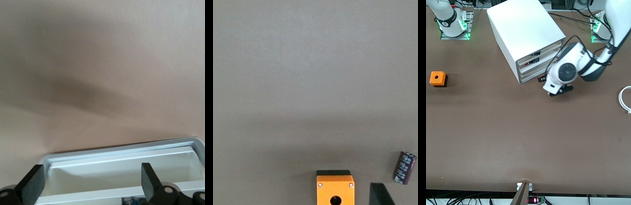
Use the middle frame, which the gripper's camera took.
Q: distance between pixel column 338, row 181 and pixel column 319, row 0? In cm, please.
36.2 cm

How far into the scene is the orange cube at pixel column 334, row 197, counting from the camera? In cm, please.
55.9 cm

pixel column 319, row 0 further than 27 cm from cam
(yes/no)
yes

Where along the depth axis is pixel column 267, row 12, counting from the camera? In cm, please.
55.2 cm

Please verify whether the lens is less than 41 cm from pixel column 368, row 0. (yes/no)
no

depth of pixel column 298, row 78
In cm, please.
56.9 cm

Please tell me the depth of pixel column 335, row 194 as seen from the camera. In cm, please.
53.9 cm

Guess how far pixel column 338, row 181 is from the lens. In cm, please.
53.8 cm

